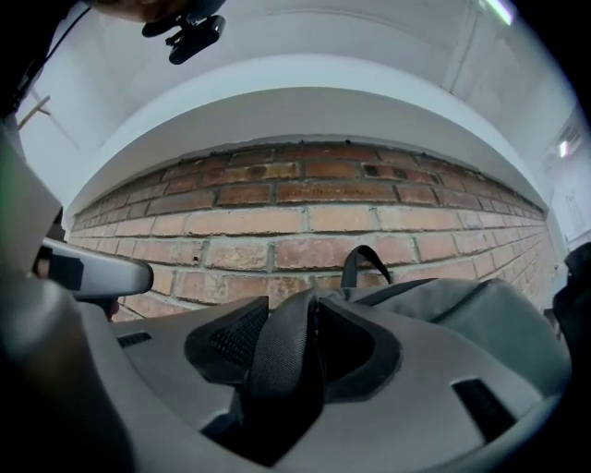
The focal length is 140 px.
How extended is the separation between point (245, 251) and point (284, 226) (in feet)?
0.245

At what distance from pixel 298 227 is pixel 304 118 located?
0.667 feet

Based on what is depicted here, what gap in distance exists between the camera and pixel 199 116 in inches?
7.45

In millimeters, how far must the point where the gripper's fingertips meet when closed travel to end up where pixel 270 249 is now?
112

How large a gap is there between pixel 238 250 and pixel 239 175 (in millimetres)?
168

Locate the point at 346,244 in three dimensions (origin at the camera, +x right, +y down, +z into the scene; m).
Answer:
(0.085, 0.017, 0.206)

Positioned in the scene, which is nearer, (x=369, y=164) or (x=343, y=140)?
(x=369, y=164)

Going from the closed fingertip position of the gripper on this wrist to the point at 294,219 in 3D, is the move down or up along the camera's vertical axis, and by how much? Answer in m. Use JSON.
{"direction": "up", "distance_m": 0.076}

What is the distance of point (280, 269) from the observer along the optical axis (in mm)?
199

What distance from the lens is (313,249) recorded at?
0.207m

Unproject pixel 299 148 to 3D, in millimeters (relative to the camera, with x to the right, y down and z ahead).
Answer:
(19, -198, 296)

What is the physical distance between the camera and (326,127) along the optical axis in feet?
0.753

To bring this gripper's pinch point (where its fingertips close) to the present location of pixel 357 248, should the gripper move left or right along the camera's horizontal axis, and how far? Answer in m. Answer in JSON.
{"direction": "right", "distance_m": 0.105}

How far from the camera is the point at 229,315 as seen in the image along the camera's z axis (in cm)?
6.5

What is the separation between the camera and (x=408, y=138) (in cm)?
21.8

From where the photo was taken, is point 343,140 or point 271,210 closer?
point 271,210

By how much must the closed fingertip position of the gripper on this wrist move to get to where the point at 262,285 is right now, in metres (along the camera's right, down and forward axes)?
(-0.035, 0.022, 0.086)

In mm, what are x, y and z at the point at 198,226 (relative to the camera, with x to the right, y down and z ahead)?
(-179, -12, 238)

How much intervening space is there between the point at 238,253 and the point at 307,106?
0.276 metres

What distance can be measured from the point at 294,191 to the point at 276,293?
17.4cm

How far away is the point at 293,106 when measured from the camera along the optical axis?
0.193 meters

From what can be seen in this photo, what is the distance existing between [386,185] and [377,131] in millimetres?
114

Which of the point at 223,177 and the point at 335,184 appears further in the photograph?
the point at 223,177

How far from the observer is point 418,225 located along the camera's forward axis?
206 mm

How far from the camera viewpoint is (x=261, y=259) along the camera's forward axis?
207 mm

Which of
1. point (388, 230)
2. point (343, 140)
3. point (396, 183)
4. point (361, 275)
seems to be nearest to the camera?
point (361, 275)

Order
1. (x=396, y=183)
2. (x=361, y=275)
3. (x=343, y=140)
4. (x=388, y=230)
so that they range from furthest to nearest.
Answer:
(x=343, y=140), (x=396, y=183), (x=388, y=230), (x=361, y=275)
